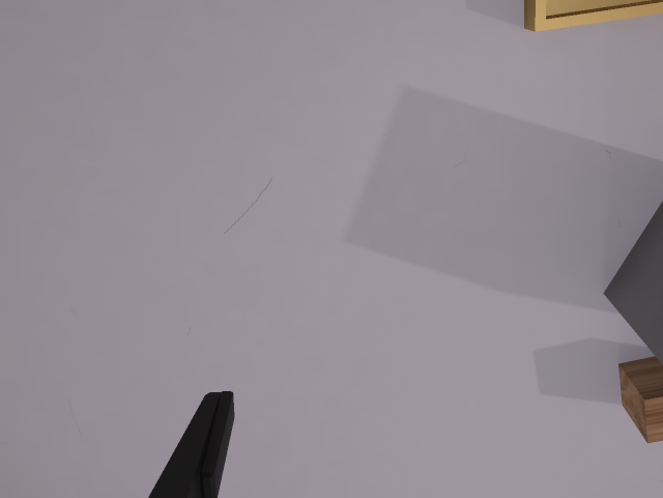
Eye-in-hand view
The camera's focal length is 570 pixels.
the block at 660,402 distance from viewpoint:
241 mm
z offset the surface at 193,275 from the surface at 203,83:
35 mm
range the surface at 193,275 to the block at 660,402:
202 mm
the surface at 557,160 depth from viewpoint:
222 mm
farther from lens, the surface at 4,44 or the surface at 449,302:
The surface at 449,302
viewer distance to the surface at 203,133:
218 mm
